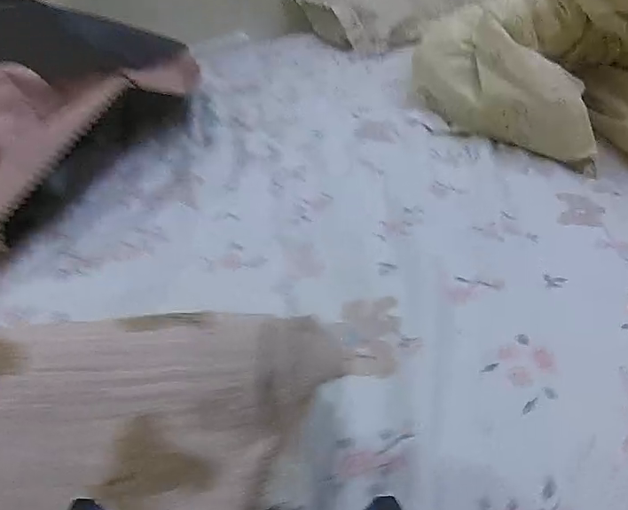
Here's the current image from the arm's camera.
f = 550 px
Work out how far the pants at (44, 437) is from the camera's viewpoint.
about 170 mm
Which is closer to the camera if you compare point (145, 195) and point (204, 379)?
point (204, 379)
Tell me if point (105, 486) is beyond 100 mm from the camera. Yes or no?
yes
Out of point (202, 124) and point (225, 309), which one is the farther away?
point (202, 124)
Say how much deeper point (396, 169) sits than point (85, 406).
about 325 mm
Not the pixel distance, the real one: how far is the pants at (44, 437) from point (202, 124)?
about 588 mm
distance from point (85, 406) to point (204, 379)?
about 45 mm
Can you estimate how far point (225, 309) is from point (145, 195)?
about 237 mm
